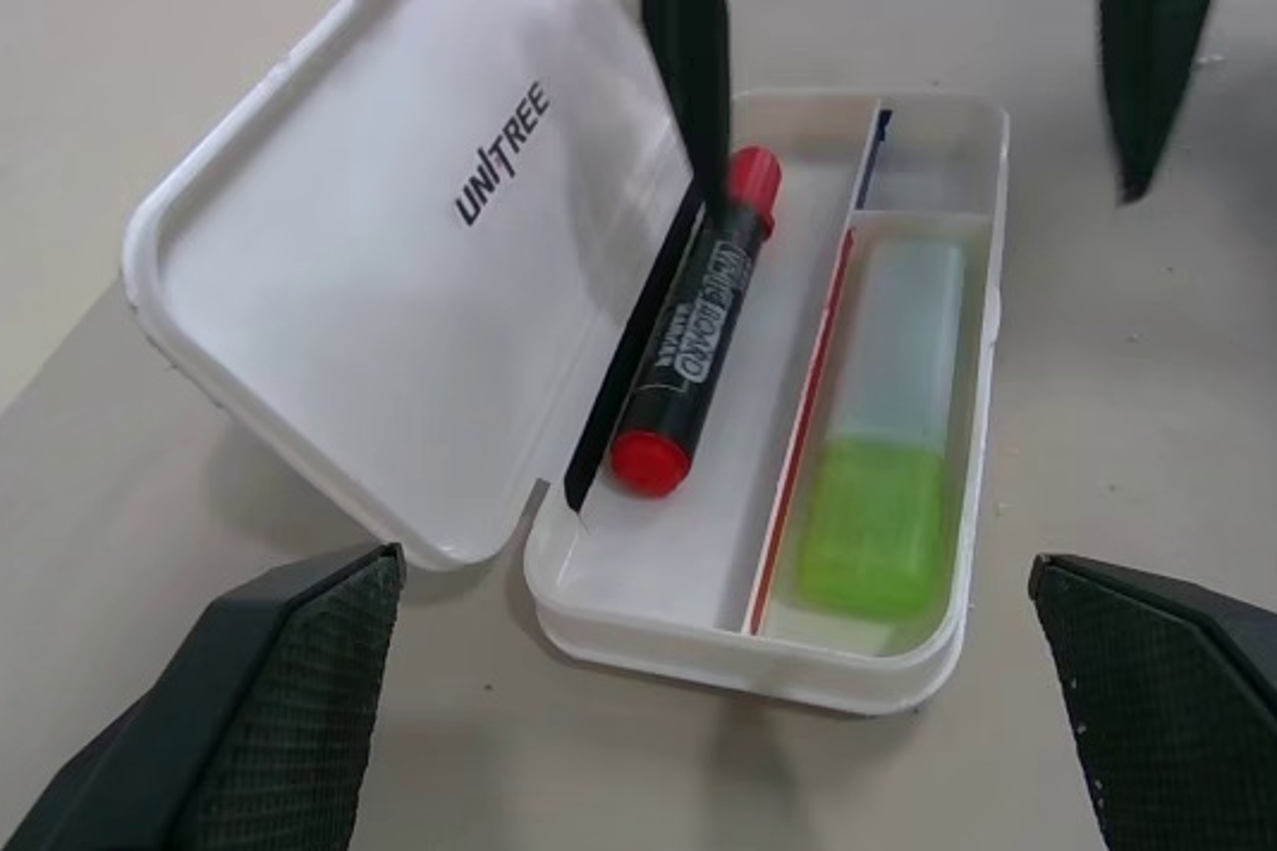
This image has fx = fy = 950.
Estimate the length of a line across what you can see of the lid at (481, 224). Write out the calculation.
Real span ≈ 9.3 cm
Edges: (288, 60), (616, 338)
Apparent span = √((616 - 288)² + (338 - 60)²) = 430 px
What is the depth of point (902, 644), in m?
0.18
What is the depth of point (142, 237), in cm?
14.2
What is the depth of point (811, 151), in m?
0.28
